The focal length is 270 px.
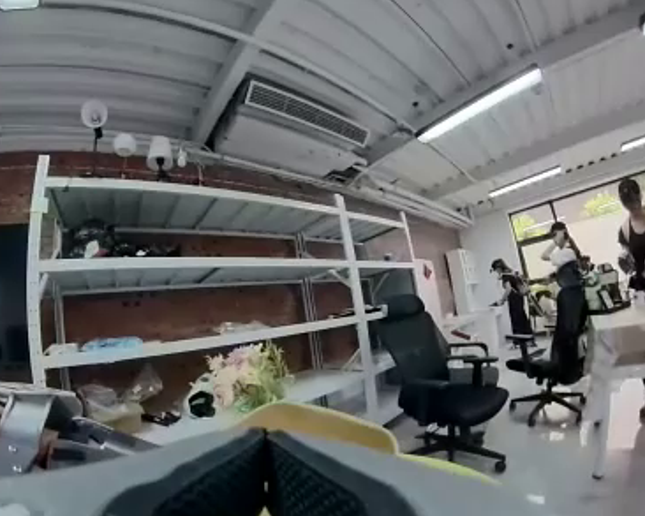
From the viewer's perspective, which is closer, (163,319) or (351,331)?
(163,319)

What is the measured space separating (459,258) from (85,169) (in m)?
6.010

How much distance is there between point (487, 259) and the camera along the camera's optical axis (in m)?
5.838

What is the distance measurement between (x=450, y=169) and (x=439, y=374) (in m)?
3.691

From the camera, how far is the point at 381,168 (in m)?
4.030

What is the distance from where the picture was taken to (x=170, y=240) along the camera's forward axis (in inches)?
76.00

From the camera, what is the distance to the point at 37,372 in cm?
66.5

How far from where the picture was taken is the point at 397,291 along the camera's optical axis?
3162 millimetres

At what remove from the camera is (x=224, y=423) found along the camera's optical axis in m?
1.152

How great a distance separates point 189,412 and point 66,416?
50.79 inches

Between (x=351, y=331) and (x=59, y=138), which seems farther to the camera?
(x=351, y=331)

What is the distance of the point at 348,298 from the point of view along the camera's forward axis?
3.115 meters

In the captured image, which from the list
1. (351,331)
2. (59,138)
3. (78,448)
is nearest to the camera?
(78,448)

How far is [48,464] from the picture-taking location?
8.1cm

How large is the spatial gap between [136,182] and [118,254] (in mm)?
434

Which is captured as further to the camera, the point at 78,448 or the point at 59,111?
the point at 59,111

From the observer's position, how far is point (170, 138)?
94.38 inches

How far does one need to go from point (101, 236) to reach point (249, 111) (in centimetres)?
155.0

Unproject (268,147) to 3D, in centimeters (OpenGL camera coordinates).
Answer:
(-47.4, 106.5, -246.8)

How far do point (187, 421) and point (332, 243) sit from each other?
2.428 m

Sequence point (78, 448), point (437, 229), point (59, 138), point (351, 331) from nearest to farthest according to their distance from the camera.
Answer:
point (78, 448) < point (59, 138) < point (351, 331) < point (437, 229)

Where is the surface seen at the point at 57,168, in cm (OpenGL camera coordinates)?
(-201.0, 82.3, -145.6)

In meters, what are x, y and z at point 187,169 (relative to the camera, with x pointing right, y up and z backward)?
(-1.225, 0.873, -2.292)
